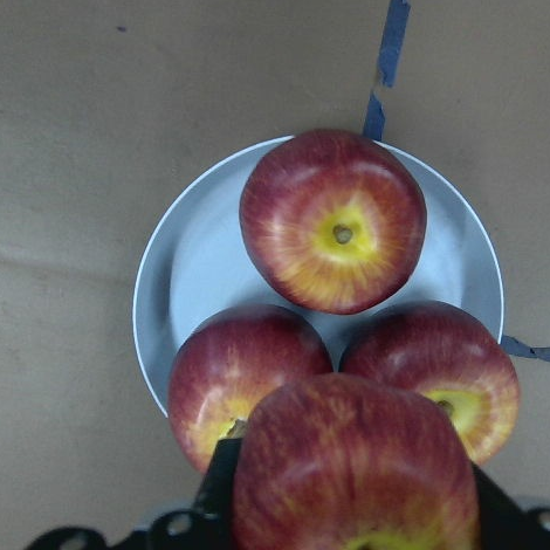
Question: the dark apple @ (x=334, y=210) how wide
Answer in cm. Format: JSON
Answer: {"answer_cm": 7.6}

